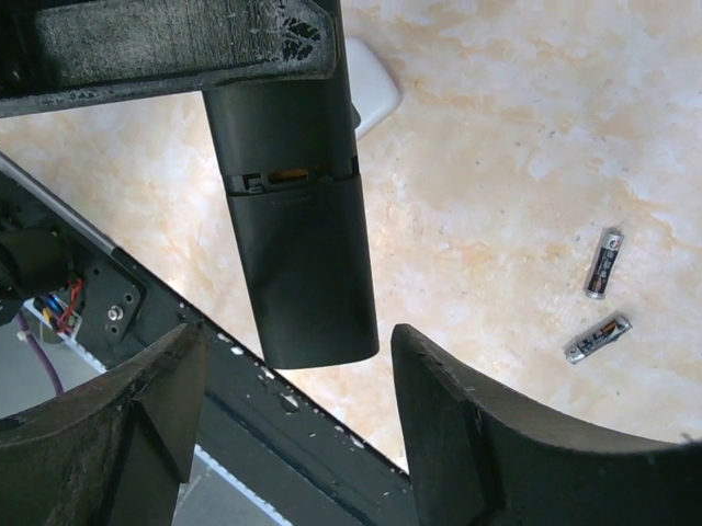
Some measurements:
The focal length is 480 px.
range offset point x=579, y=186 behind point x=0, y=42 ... 20.5 cm.
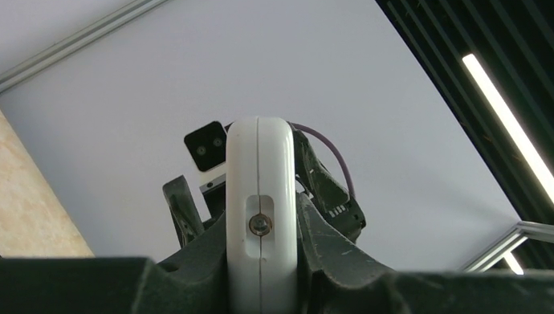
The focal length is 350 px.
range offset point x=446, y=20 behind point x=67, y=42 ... 148.6 cm.
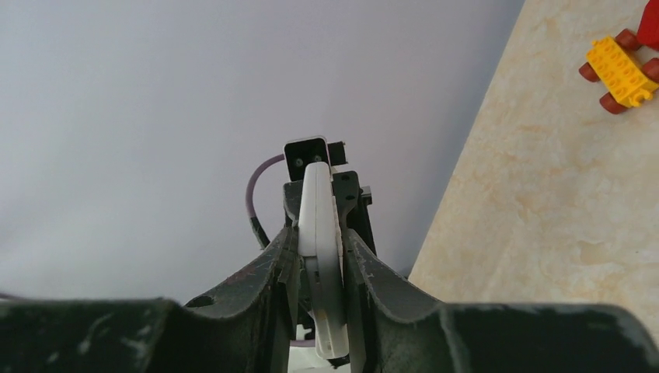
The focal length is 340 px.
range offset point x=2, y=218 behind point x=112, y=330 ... 58.7 cm.
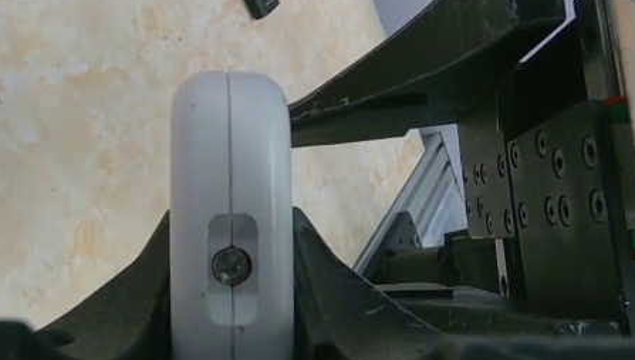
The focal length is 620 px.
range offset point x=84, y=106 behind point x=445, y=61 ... 19.5 cm.
